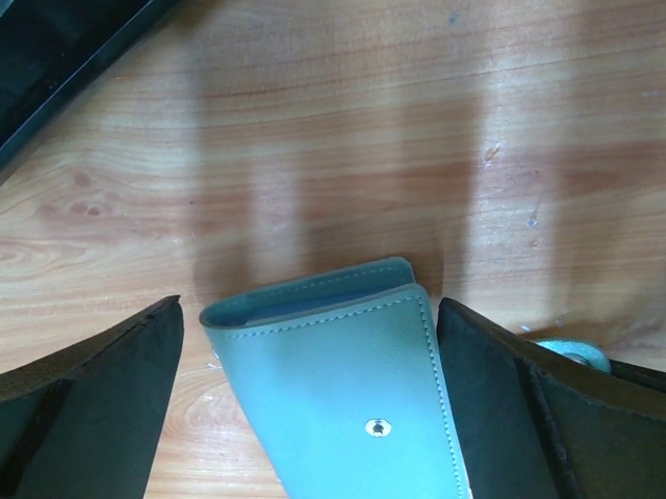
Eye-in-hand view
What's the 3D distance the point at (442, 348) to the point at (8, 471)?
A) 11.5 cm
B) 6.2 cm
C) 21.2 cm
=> A) 11.5 cm
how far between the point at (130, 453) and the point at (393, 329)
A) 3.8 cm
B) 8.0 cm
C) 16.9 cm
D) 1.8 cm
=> B) 8.0 cm
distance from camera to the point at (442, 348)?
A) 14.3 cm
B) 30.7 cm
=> A) 14.3 cm
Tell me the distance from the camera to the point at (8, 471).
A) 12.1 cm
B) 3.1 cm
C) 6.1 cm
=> C) 6.1 cm
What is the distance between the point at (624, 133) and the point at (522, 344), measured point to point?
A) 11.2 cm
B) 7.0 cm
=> B) 7.0 cm
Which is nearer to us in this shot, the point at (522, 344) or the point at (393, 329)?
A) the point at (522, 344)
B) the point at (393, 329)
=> A) the point at (522, 344)
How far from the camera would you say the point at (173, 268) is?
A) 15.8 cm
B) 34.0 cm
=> A) 15.8 cm
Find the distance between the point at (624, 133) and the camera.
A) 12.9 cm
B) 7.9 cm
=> A) 12.9 cm
